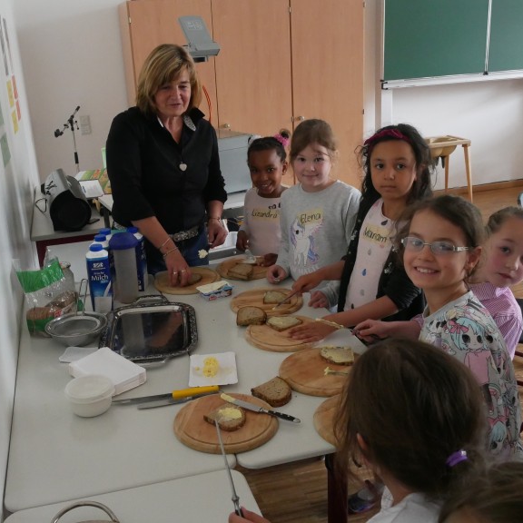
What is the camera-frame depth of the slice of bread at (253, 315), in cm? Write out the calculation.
Opposite edges: (236, 317), (267, 315)
Actual size across the line of sight ≈ 8.9 cm
Size in the image = √((267 − 236)² + (317 − 315)²) = 31 px
Focal length ≈ 580 px
Depth = focal length × actual size ÷ size in the image = 580 × 8.9 ÷ 31 = 166.5 cm
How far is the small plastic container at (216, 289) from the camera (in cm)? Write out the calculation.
Opposite edges: (200, 294), (232, 285)
Actual size across the line of sight ≈ 10.8 cm
Size in the image = √((232 − 200)² + (294 − 285)²) = 33 px
Depth = focal length × actual size ÷ size in the image = 580 × 10.8 ÷ 33 = 189.8 cm
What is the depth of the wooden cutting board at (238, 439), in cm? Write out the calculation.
Opposite edges: (172, 426), (279, 425)
Actual size across the line of sight ≈ 21.5 cm
Size in the image = √((279 − 172)² + (426 − 425)²) = 107 px
Depth = focal length × actual size ÷ size in the image = 580 × 21.5 ÷ 107 = 116.5 cm
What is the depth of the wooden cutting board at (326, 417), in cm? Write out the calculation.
Opposite edges: (337, 394), (333, 446)
Actual size across the line of sight ≈ 10.7 cm
Size in the image = √((337 − 333)² + (446 − 394)²) = 52 px
Depth = focal length × actual size ÷ size in the image = 580 × 10.7 ÷ 52 = 119.3 cm
